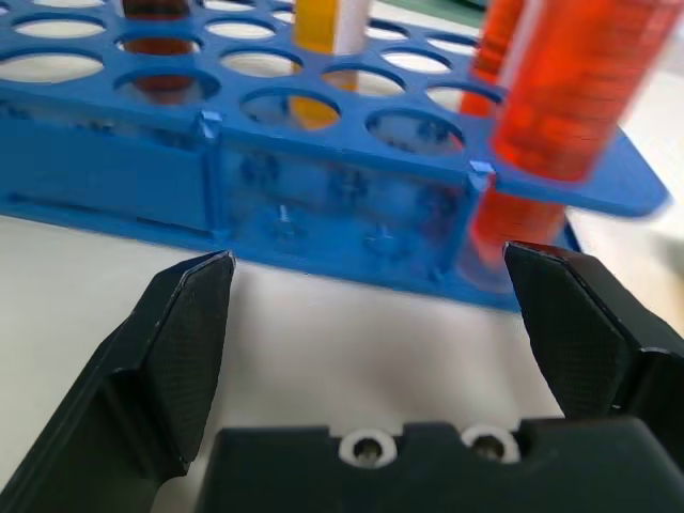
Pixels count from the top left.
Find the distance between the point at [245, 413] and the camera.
about 9.9 cm
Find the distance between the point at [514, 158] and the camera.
about 11.5 cm
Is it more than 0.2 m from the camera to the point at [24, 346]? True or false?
false
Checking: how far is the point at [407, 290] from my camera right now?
about 13.6 cm
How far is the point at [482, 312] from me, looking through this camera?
about 13.4 cm
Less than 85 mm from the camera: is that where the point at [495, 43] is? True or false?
false
